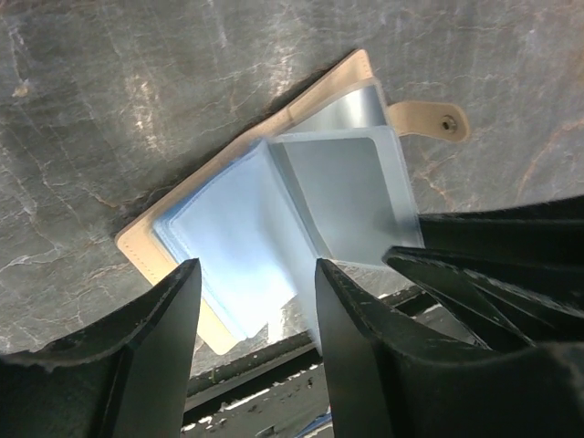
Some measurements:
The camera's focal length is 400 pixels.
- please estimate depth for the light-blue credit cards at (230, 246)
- That's 19.5 cm.
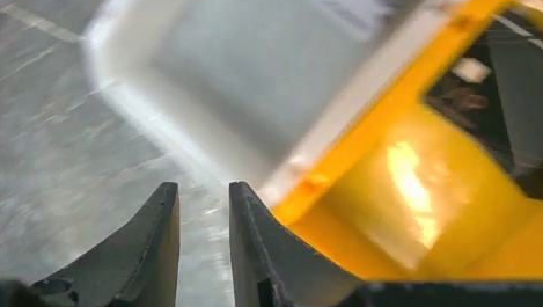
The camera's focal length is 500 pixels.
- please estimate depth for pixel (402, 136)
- That's 28.5 cm.
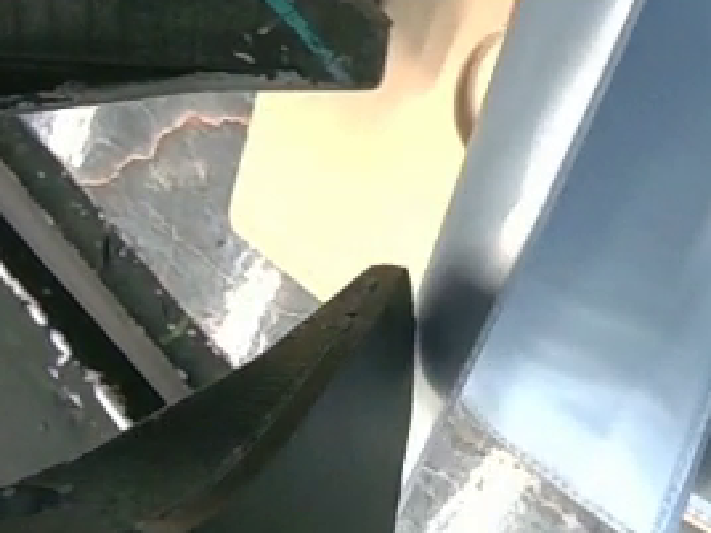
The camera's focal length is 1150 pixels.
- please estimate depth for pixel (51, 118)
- That's 28.4 cm.
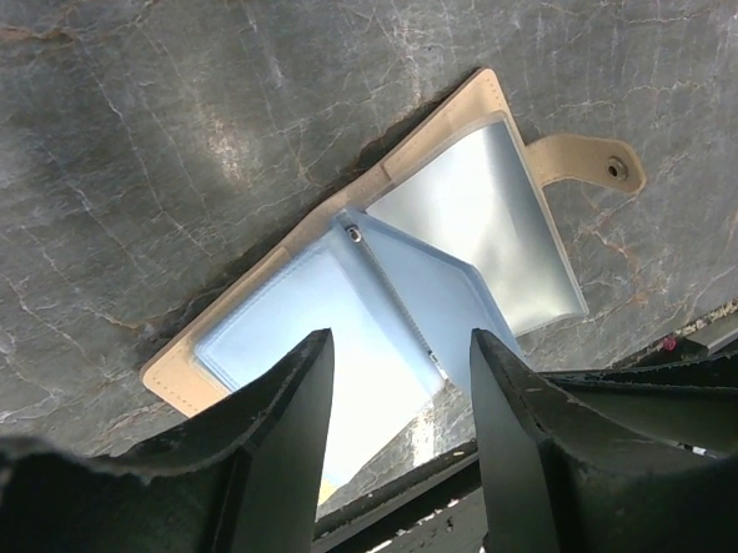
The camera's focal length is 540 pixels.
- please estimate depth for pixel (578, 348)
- That's 29.4 cm.
